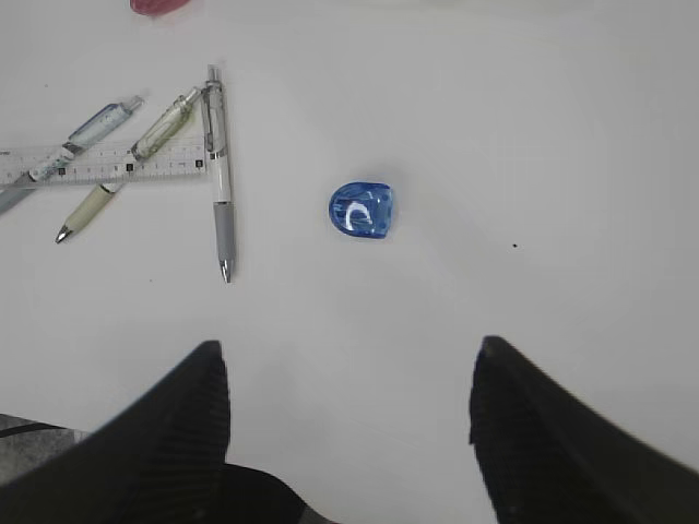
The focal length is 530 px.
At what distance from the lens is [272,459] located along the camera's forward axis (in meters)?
0.38

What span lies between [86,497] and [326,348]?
31.0 centimetres

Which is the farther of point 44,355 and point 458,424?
point 44,355

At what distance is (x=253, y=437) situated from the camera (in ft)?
1.24

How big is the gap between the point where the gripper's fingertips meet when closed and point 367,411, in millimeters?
263

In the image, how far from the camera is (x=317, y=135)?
0.37 m

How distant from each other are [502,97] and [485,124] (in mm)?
21

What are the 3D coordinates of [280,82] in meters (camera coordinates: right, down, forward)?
(-0.050, -0.110, 0.372)

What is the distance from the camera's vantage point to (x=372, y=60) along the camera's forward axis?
0.36 meters

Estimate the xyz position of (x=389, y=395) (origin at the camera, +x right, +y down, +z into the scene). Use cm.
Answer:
(2.6, 10.6, 36.6)

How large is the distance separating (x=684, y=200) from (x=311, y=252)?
24.1 centimetres

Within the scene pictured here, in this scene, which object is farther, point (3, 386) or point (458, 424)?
point (3, 386)

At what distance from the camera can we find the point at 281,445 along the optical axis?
376 mm

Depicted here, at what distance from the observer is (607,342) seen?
1.138 feet

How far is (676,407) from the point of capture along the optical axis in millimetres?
343

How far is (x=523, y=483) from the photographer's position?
0.298 feet

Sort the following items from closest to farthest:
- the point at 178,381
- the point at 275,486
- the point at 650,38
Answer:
1. the point at 178,381
2. the point at 650,38
3. the point at 275,486

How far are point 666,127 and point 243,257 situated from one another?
29.0cm

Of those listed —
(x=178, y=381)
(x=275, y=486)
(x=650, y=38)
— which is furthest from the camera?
(x=275, y=486)

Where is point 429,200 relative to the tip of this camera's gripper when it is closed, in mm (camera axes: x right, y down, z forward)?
(54, -53, 239)

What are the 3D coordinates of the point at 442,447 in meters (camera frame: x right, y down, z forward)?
(0.061, 0.139, 0.362)

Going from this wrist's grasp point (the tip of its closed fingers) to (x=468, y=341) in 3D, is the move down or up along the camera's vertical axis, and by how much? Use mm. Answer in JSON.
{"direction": "down", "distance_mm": 42}

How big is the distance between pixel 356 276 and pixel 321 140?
0.318 ft

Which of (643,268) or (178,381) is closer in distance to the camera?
(178,381)

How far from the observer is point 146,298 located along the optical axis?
38.6cm

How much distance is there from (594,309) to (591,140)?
109 millimetres

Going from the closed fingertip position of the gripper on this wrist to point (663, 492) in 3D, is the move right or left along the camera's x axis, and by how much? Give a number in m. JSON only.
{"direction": "right", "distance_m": 0.038}
